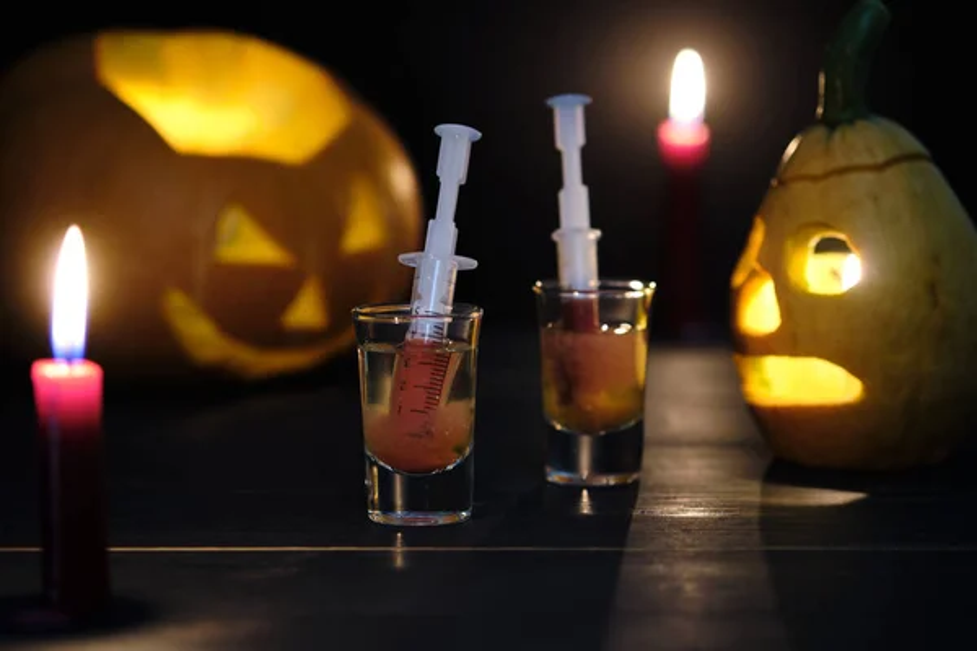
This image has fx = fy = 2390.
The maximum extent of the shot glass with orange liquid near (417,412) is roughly 7.1 centimetres.
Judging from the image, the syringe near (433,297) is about 10.2 centimetres long.
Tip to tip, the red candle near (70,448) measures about 10.5 centimetres.
